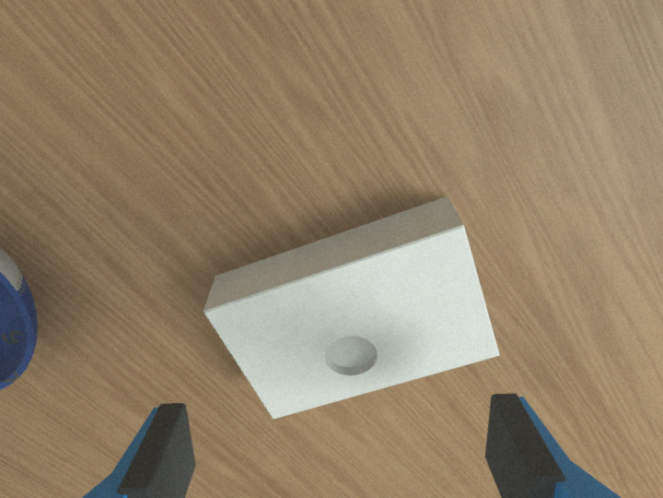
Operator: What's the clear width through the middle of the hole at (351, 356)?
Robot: About 17 mm
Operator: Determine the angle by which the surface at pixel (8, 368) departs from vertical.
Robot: About 22 deg
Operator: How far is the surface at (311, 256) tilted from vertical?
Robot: About 0 deg
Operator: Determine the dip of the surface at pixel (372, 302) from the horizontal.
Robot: About 0 deg
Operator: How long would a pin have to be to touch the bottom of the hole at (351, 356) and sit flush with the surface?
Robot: About 4 mm
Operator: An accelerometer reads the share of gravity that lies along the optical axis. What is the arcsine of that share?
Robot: About 60 deg
